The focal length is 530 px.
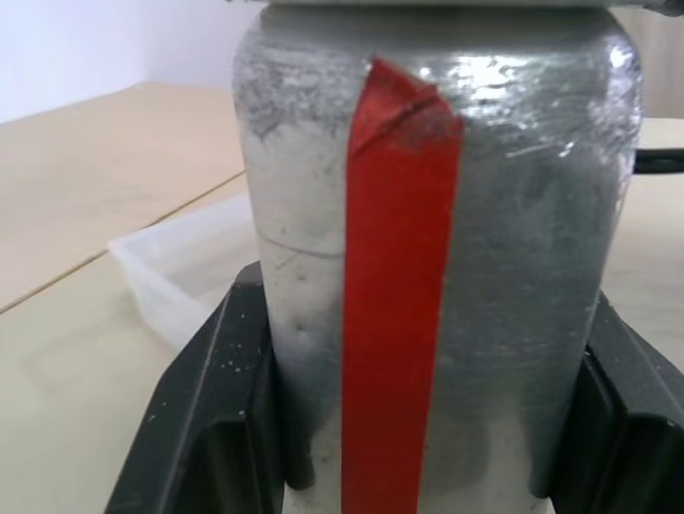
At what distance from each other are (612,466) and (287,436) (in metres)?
0.041

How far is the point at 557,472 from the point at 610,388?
0.68 inches

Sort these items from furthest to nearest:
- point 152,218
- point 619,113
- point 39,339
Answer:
1. point 152,218
2. point 39,339
3. point 619,113

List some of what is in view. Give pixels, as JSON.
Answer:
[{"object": "jar", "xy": [434, 225]}, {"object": "clear box", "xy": [175, 272]}]

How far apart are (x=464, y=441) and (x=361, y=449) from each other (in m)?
0.012

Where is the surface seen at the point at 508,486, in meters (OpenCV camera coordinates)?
(0.022, 0.030, 0.068)

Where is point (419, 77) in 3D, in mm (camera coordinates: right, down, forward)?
(8, -19, 55)

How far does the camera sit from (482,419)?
62 mm

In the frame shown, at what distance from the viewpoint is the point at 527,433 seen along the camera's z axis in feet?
0.212

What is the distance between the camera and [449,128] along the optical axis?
2.19 inches

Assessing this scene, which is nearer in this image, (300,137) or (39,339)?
(300,137)

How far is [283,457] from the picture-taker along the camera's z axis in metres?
0.073

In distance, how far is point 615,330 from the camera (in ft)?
0.229

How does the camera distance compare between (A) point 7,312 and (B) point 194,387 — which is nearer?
(B) point 194,387

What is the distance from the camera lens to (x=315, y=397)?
0.212 ft

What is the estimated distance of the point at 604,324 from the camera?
71 millimetres

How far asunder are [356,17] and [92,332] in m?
0.245

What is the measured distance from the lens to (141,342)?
25.1cm
